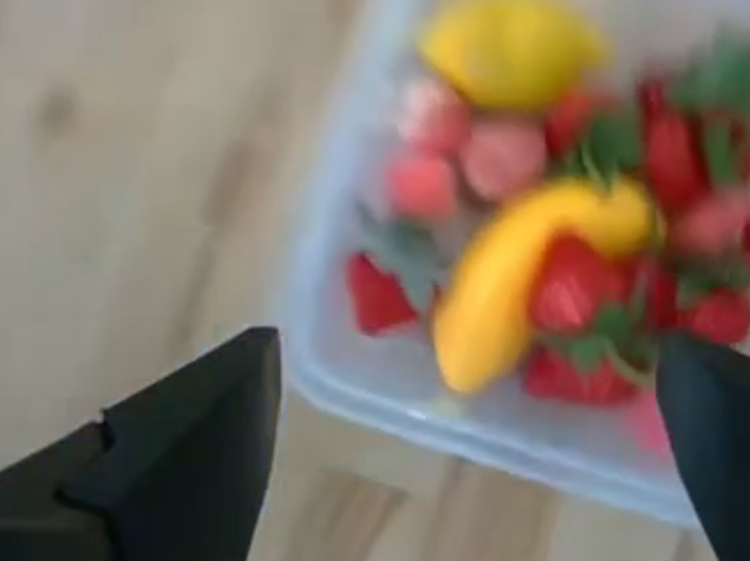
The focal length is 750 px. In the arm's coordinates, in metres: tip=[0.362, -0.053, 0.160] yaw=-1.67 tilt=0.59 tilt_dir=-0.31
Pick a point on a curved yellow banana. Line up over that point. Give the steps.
Curved yellow banana: at (525, 270)
Going straight down, the gripper lands at: (372, 384)
Error right in the image ≈ 0.043 m
Error up in the image ≈ 0.033 m
Image right, in the arm's axes = (cos(yaw), sin(yaw)) = (cos(-1.67), sin(-1.67)) = (-0.099, -0.995)
Image up, in the arm's axes = (-sin(yaw), cos(yaw)) = (0.995, -0.099)
Move = error right × image right + error up × image up = 0.043 × (-0.099, -0.995) + 0.033 × (0.995, -0.099) = (0.029, -0.046) m
Goal = tip + move = (0.362, -0.053) + (0.029, -0.046) = (0.391, -0.099) m
Distance to move = √(0.029² + (-0.046)²) = 0.054 m
Lined up already (within 0.02 m)? 0.054 ≥ 0.02, so no
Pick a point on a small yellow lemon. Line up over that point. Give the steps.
Small yellow lemon: at (511, 44)
Going straight down, the gripper lands at: (372, 384)
Error right in the image ≈ 0.041 m
Error up in the image ≈ 0.109 m
Image right, in the arm's axes = (cos(yaw), sin(yaw)) = (cos(-1.67), sin(-1.67)) = (-0.099, -0.995)
Image up, in the arm's axes = (-sin(yaw), cos(yaw)) = (0.995, -0.099)
Move = error right × image right + error up × image up = 0.041 × (-0.099, -0.995) + 0.109 × (0.995, -0.099) = (0.104, -0.052) m
Goal = tip + move = (0.362, -0.053) + (0.104, -0.052) = (0.466, -0.105) m
Distance to move = √(0.104² + (-0.052)²) = 0.116 m
Lined up already (within 0.02 m)? 0.116 ≥ 0.02, so no
